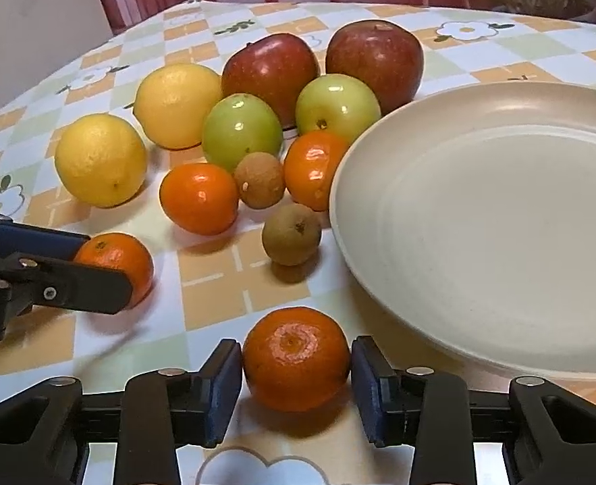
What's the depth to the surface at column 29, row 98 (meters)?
0.510 m

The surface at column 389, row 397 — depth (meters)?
0.100 m

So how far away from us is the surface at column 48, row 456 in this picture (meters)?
0.062 m

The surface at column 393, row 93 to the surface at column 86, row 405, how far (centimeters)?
25.1 cm

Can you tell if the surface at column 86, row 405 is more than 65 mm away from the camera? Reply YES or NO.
YES

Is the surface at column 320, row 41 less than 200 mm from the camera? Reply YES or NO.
NO

